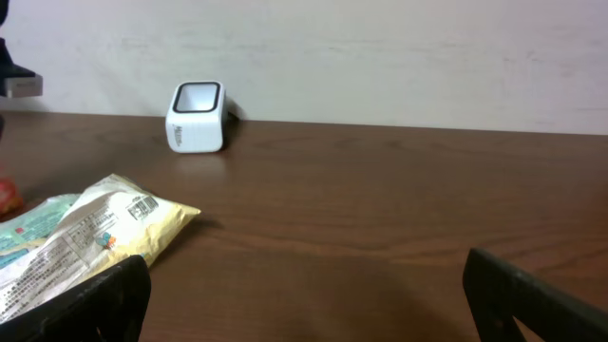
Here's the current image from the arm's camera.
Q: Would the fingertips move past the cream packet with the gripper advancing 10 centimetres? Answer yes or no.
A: no
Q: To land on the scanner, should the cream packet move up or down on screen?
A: up
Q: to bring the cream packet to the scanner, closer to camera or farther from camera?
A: farther
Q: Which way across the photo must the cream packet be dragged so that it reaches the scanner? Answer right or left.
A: right
